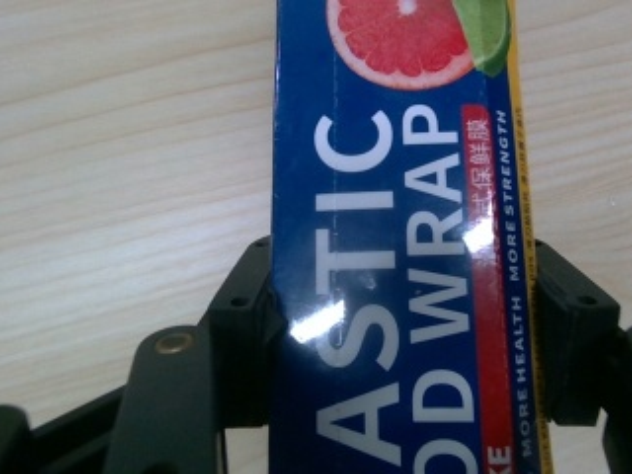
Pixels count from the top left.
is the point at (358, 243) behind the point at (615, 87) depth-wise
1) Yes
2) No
2
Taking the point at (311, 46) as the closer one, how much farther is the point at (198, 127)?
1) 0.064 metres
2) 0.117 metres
1
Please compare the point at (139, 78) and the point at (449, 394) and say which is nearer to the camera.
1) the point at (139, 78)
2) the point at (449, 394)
2
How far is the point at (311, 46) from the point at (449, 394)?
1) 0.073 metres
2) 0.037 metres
1
